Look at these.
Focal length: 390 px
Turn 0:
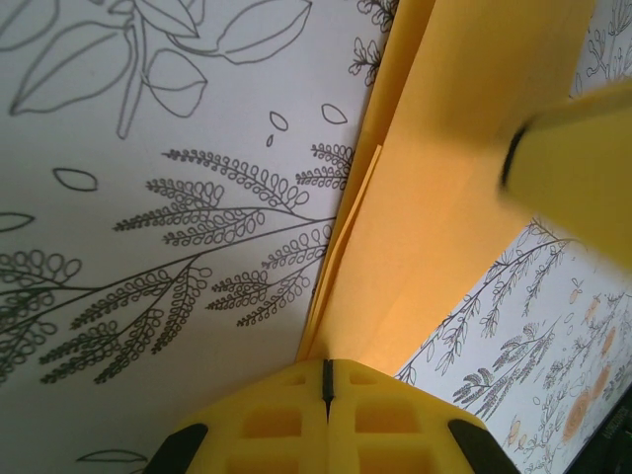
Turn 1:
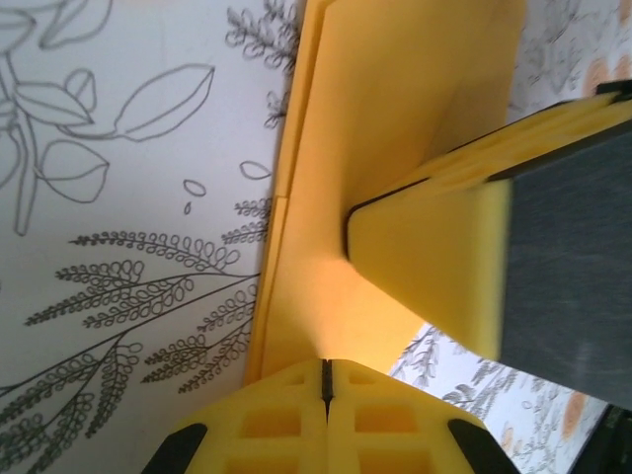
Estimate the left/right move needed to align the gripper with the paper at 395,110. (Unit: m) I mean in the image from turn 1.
0.018 m to the right.
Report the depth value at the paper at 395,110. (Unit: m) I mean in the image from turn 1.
0.100 m.
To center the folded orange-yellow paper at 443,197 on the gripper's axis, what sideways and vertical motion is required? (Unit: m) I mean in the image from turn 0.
0.032 m to the right and 0.035 m up.
